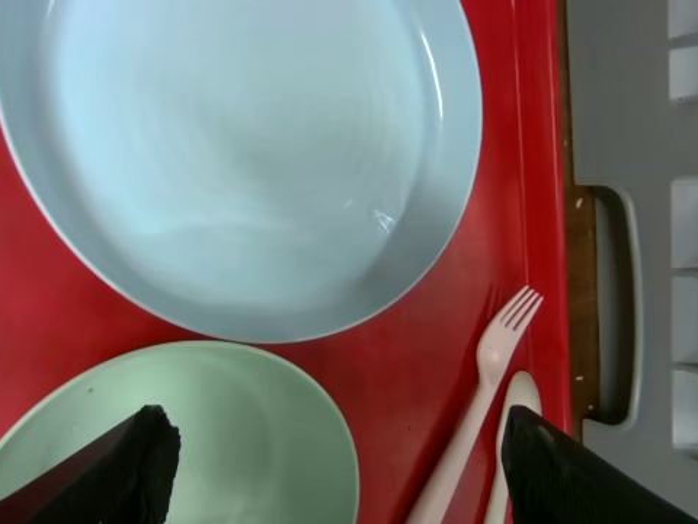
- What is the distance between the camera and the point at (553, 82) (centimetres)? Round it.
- 25 cm.
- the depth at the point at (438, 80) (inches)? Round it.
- 8 in or so.
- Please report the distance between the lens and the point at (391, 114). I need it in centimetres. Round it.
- The camera is 21 cm from the point at (391, 114).
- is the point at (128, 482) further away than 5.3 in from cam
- No
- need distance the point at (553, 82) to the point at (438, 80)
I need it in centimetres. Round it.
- Around 8 cm, point to point.
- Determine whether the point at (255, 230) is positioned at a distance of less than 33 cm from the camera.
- Yes
